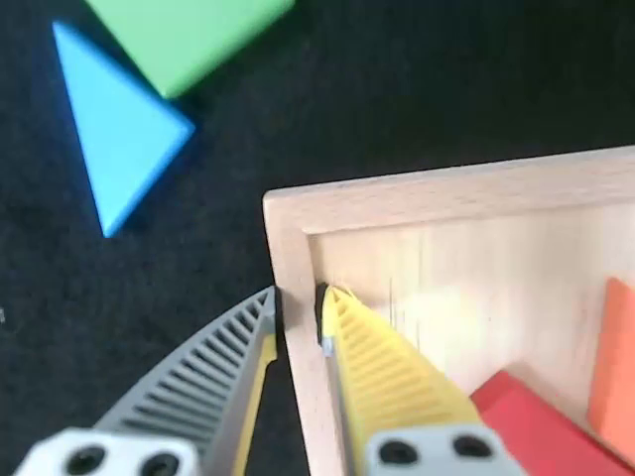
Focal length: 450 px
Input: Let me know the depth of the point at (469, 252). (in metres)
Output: I'd estimate 0.108 metres.
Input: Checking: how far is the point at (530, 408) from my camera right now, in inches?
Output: That's 4.4 inches.
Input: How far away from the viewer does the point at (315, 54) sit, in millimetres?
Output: The depth is 93 millimetres.
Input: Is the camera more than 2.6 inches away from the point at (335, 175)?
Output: yes
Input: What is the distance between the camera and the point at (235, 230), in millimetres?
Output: It's 108 millimetres away.
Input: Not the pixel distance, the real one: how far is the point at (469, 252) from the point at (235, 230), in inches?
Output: 2.2 inches or so.
